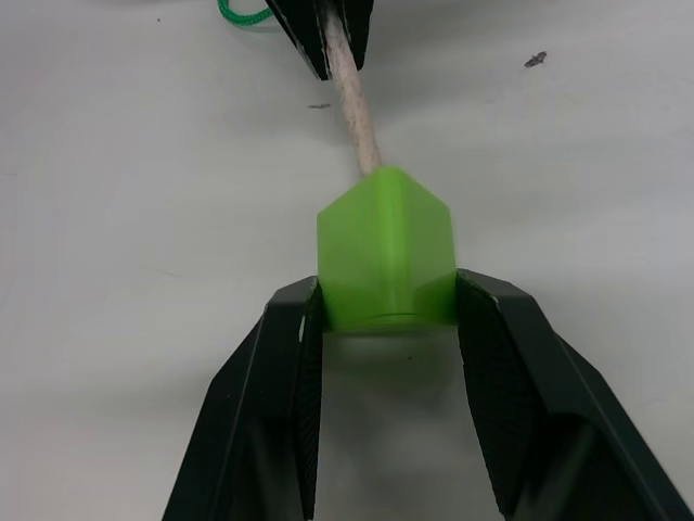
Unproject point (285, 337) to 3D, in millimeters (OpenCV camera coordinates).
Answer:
(-10, 13, 68)

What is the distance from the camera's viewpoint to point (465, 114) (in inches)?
4.60

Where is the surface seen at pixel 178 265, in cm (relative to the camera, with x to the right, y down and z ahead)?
(-4.4, 0.2, 11.0)

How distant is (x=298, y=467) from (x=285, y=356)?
0.02m

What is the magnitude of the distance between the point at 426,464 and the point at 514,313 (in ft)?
0.12

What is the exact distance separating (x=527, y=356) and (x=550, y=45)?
106mm

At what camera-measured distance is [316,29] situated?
0.09 metres

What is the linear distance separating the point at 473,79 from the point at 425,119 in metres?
0.02

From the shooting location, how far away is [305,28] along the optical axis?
0.300 feet

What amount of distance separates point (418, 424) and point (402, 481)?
11mm

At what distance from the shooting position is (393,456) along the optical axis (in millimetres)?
87

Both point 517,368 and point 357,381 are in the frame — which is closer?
point 517,368

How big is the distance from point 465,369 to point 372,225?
0.111 ft

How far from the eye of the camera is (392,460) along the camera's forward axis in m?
0.09

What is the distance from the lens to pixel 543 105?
0.12 metres

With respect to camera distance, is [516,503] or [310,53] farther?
[310,53]

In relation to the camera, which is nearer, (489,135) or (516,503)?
(516,503)

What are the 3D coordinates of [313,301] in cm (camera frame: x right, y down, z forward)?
(-0.6, 0.8, 8.0)

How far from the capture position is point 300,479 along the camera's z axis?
0.07m

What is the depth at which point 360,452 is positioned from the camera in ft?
0.29

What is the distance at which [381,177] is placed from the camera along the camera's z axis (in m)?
0.09
